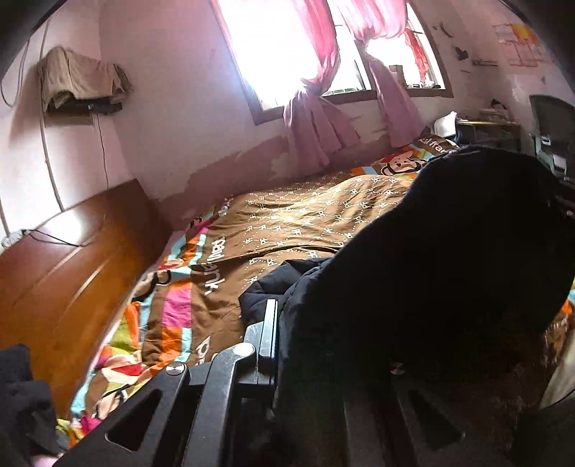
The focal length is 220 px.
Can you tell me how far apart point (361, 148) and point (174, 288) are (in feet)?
4.62

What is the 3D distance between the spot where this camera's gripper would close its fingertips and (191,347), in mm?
501

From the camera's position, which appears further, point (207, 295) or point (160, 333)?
point (207, 295)

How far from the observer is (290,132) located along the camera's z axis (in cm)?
123.5

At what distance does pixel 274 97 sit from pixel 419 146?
40.90 inches

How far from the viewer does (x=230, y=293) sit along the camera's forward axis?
1.857 ft

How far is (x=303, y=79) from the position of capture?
3.659 feet

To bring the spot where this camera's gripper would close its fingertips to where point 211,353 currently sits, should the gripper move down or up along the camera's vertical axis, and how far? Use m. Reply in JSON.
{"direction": "down", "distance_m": 0.177}

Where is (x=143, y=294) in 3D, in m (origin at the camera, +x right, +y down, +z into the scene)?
(-0.524, 0.163, 0.703)

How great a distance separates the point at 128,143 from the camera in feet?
3.83

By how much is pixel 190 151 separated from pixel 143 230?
60.0 cm

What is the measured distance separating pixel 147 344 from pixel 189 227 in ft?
2.72

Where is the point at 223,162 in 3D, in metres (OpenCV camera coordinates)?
(-0.393, -0.582, 1.350)

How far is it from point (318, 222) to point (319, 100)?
985 mm

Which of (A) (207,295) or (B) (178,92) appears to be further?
(B) (178,92)

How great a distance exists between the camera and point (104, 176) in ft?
3.02

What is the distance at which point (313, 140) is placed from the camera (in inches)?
48.78

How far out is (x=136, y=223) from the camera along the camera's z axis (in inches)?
42.74

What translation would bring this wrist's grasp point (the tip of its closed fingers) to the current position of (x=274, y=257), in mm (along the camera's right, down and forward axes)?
(-24, -15, 480)

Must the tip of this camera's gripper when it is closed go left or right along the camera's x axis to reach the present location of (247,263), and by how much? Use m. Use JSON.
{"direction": "left", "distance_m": 0.106}

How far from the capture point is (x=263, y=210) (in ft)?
3.43

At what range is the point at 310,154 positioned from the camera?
4.224ft

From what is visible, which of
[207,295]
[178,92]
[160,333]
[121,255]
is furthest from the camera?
[178,92]

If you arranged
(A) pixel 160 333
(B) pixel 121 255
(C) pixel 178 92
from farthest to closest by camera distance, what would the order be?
1. (C) pixel 178 92
2. (B) pixel 121 255
3. (A) pixel 160 333

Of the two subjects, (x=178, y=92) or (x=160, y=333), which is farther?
(x=178, y=92)

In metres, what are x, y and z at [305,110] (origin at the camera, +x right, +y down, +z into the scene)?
(0.137, -0.871, 1.178)

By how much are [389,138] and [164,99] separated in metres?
1.61
